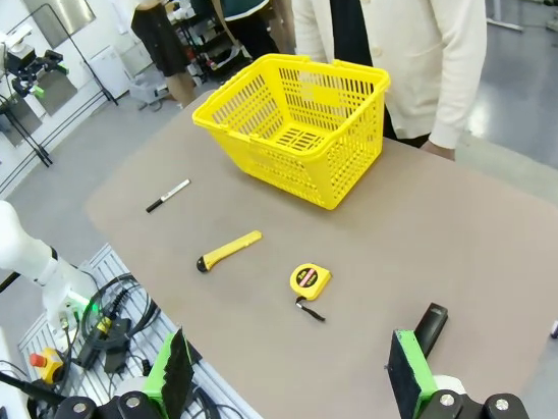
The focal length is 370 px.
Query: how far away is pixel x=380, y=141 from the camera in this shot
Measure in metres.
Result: Approximately 0.719 metres
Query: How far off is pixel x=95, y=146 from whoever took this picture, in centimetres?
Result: Approximately 341.9 centimetres
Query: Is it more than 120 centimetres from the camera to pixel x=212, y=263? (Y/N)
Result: N
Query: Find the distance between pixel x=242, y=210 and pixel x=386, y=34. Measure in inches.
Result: Approximately 19.4 inches
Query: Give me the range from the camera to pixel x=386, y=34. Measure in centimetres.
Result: Approximately 70.3 centimetres
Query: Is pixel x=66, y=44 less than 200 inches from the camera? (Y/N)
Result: Y
